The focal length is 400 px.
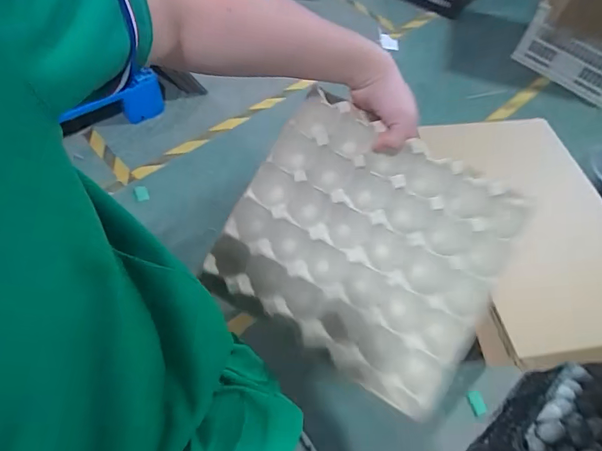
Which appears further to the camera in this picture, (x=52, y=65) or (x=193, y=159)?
(x=193, y=159)

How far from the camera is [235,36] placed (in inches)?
14.23

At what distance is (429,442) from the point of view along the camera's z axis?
93.0 cm

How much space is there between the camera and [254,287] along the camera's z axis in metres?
0.490

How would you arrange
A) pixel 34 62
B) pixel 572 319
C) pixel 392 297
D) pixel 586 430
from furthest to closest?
pixel 586 430
pixel 572 319
pixel 392 297
pixel 34 62

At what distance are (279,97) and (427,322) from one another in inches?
49.24

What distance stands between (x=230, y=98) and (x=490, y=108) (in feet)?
3.376

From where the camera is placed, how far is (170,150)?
4.614 feet

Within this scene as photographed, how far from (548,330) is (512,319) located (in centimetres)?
5.7

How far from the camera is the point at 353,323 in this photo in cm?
45.1

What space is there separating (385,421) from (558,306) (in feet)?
1.691

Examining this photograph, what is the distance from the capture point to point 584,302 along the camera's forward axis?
65.2 centimetres

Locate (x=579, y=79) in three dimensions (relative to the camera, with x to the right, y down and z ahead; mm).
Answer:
(1105, -580, 1592)

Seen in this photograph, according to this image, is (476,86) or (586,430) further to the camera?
(476,86)

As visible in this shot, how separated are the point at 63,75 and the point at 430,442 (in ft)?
3.344

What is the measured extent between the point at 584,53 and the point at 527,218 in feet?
4.953

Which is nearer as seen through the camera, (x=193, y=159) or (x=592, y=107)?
(x=193, y=159)

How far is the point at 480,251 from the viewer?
46.8 centimetres

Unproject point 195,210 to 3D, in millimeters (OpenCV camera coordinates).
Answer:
(-370, -54, 1403)

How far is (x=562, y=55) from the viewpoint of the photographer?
5.182ft

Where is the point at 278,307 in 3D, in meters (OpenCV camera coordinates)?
(-0.025, 0.091, 0.450)

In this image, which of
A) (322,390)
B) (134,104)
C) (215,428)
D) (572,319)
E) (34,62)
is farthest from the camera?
(134,104)

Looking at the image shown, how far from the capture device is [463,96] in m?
1.611
